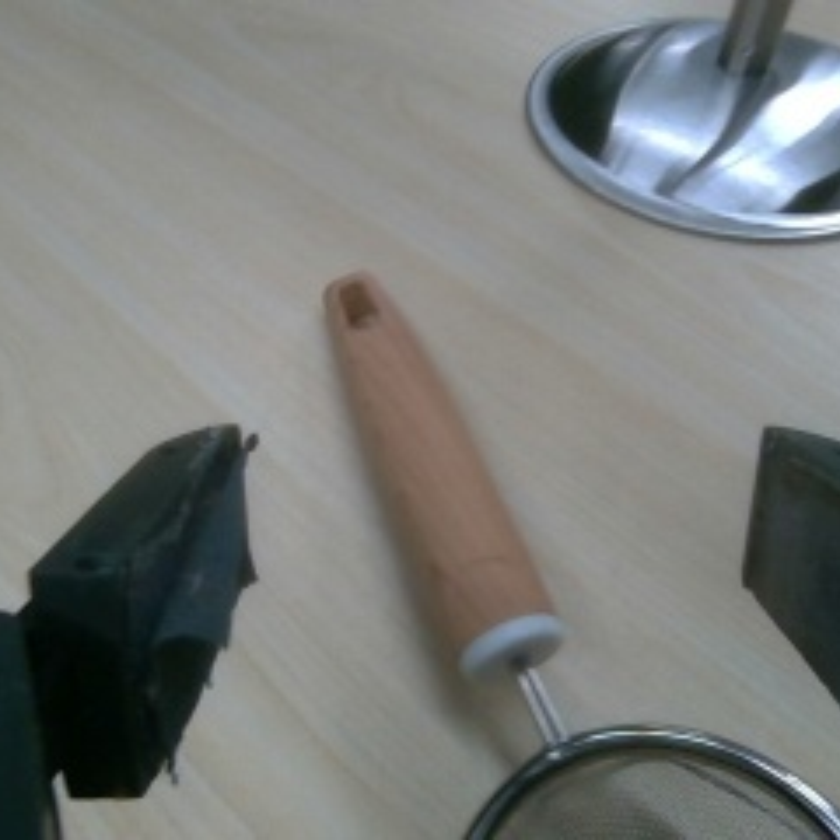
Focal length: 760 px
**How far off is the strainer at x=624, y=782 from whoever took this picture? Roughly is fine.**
~6 in

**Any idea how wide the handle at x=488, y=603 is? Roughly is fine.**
~1 in

